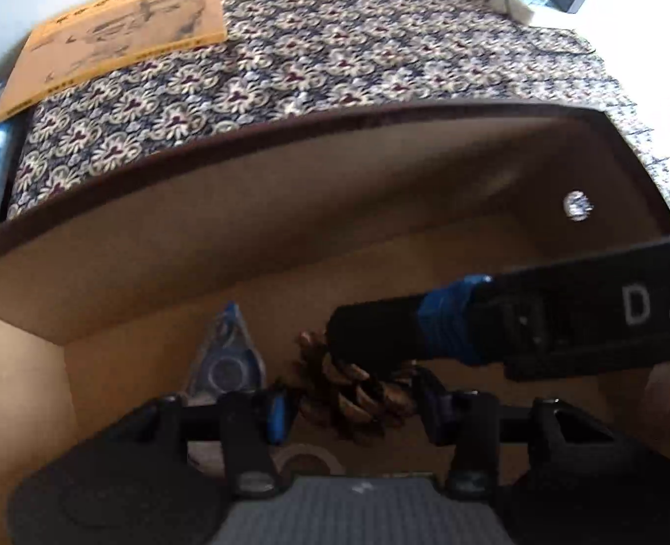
Query: Where along the depth axis is the cardboard box near (305, 214), counting from the camera in mm?
Result: Around 150mm.
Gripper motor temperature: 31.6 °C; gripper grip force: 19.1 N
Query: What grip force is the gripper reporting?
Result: 19.1 N
Query: Can you tell me which is farther away, the surface at (449, 51) or the pine cone near (349, 391)?
Result: The surface at (449, 51) is further.
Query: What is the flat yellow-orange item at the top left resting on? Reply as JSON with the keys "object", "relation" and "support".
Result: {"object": "flat yellow-orange item", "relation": "on", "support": "patterned cloth"}
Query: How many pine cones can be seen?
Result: One
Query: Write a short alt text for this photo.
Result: A robot gripper reaches into a brown box around a pine cone, with a patterned cloth behind the box.
